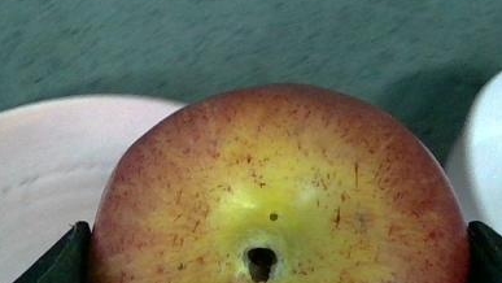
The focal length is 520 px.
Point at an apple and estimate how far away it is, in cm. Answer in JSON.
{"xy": [279, 261], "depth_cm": 7.9}
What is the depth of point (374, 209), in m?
0.082
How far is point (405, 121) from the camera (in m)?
0.250
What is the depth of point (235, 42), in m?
0.264
